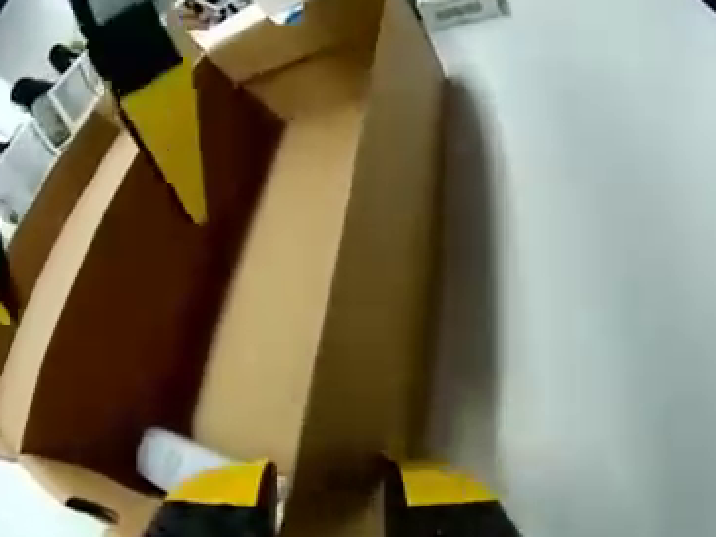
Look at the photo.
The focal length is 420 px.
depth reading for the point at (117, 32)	0.091 m
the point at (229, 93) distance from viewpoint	0.291 m
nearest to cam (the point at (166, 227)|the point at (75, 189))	the point at (166, 227)
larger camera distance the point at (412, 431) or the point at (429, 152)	the point at (429, 152)
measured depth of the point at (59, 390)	0.165 m
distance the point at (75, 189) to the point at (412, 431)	0.356 m
